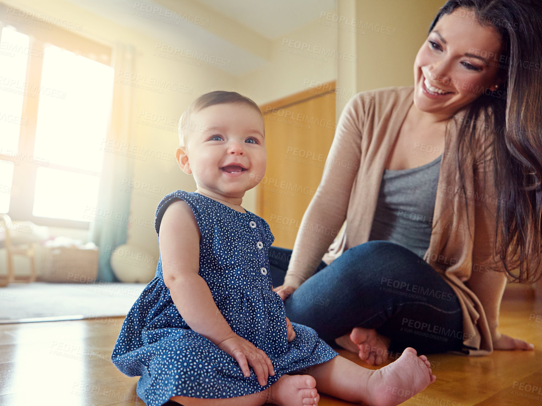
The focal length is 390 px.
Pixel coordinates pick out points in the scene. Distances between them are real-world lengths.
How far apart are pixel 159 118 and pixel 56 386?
3.17 metres

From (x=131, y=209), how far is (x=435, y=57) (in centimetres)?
303

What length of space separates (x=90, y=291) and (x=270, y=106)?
1.91 meters

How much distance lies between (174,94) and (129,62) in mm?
465

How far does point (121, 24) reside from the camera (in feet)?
10.7

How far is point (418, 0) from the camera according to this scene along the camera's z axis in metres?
2.99

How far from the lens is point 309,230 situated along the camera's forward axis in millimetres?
1158

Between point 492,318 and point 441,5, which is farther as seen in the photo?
point 441,5

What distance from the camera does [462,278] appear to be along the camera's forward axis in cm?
109

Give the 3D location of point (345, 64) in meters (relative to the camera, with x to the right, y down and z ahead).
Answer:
(0.50, -0.93, 2.61)

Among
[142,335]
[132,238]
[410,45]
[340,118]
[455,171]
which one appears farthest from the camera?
[132,238]

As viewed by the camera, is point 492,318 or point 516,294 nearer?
point 492,318

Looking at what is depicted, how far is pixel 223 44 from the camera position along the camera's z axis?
3.09 m

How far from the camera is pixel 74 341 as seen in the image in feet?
3.61

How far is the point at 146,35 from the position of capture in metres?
3.40

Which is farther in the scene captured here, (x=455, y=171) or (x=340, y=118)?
(x=340, y=118)

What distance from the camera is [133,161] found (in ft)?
11.7

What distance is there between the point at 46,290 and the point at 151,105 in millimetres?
1900

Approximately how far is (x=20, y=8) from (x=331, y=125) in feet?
8.00

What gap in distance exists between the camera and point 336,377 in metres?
0.67

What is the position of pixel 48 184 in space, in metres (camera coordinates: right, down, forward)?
(-1.76, -0.14, 3.09)

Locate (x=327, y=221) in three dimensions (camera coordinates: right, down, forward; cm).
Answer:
(17, 6, 120)

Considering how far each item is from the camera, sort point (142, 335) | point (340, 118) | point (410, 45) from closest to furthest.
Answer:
point (142, 335)
point (340, 118)
point (410, 45)
